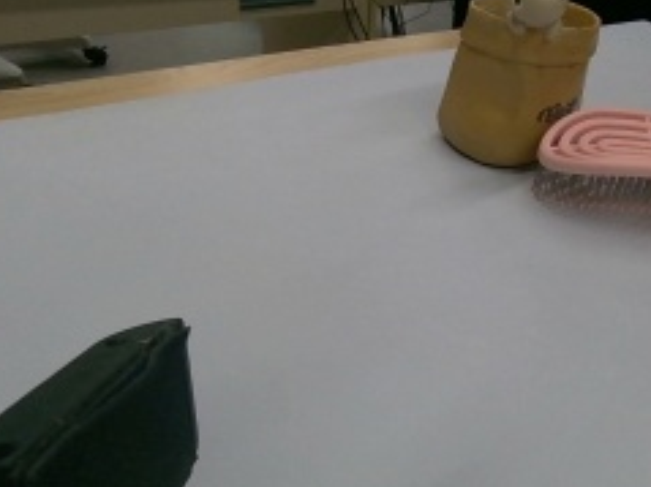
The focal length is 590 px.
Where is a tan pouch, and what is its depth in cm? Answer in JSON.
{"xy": [516, 88], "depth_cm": 31.3}
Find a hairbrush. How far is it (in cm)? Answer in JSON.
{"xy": [638, 161], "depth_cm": 29.7}
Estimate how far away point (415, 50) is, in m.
0.54
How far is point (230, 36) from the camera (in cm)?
222.2
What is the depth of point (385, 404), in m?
0.20
